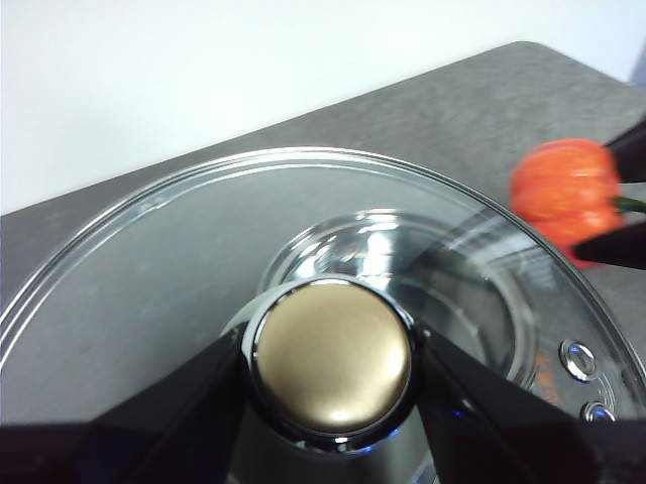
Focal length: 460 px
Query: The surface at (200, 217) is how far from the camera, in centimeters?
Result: 20.0 cm
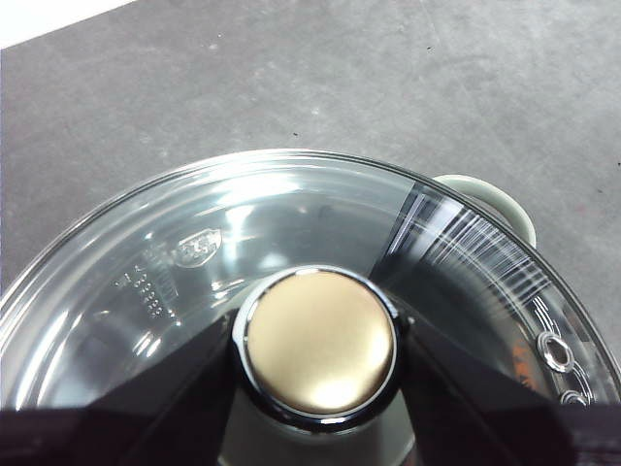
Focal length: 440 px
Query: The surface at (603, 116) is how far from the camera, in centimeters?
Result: 48.4 cm
